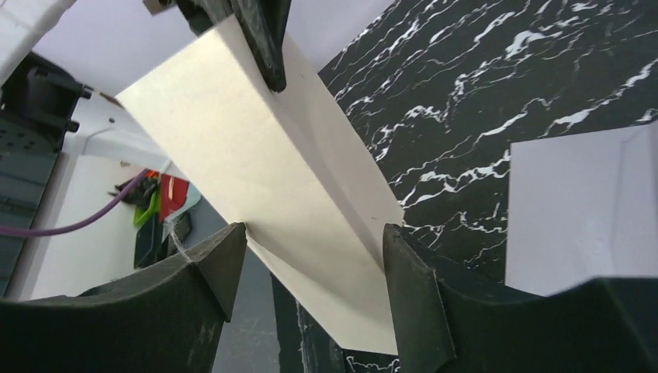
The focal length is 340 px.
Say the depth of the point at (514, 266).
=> Maybe 12.9 inches.
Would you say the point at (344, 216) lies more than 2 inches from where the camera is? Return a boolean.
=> True
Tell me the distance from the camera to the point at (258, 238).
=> It's roughly 5.8 inches from the lens.
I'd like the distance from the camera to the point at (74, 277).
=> Maybe 77.0 inches.
